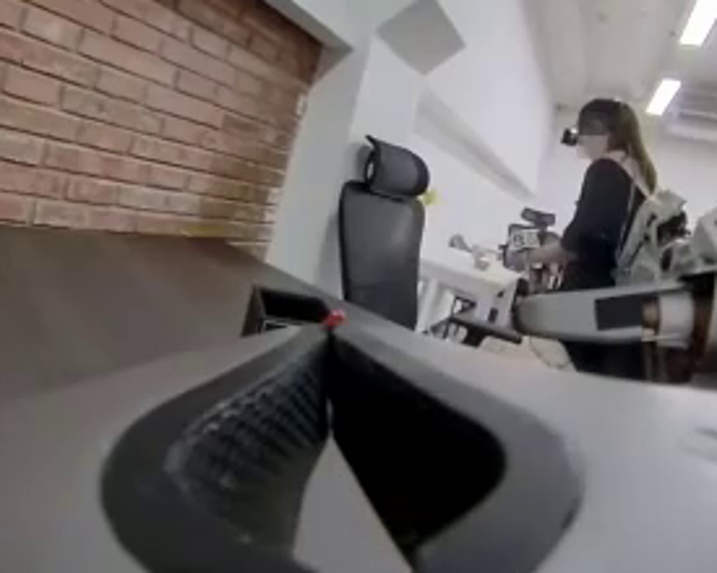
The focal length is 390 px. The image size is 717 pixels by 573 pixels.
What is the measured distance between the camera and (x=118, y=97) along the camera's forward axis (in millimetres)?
649

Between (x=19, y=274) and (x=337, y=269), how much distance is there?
2.878 feet

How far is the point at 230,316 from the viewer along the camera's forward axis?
2.085ft

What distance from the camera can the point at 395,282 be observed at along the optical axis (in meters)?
1.228

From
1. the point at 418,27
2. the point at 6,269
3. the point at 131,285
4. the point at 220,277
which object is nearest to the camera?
the point at 6,269

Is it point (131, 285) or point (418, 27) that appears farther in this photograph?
point (418, 27)

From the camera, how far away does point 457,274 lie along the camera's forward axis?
1706 mm

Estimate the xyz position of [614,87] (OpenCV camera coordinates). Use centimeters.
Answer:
(342.4, -228.9, 424.1)

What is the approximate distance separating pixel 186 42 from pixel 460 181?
7.725ft

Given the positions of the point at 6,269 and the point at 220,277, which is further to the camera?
the point at 220,277

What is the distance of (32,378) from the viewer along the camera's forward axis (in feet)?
1.050

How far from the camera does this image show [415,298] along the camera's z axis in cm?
136.3

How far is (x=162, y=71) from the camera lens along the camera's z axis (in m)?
0.701

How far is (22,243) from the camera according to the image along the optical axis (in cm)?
54.1

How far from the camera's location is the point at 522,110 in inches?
121.27

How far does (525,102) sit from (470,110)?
1571 millimetres

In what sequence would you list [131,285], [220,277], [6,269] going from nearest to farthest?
[6,269] → [131,285] → [220,277]

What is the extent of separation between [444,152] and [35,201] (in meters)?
2.127

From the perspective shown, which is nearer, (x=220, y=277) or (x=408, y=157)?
(x=220, y=277)

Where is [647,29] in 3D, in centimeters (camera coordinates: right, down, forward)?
(287.2, -213.1, 277.6)

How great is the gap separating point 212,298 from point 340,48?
847 mm

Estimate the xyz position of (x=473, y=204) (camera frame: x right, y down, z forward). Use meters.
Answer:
(0.955, -0.637, 3.189)

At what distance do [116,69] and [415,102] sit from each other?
1.049 metres
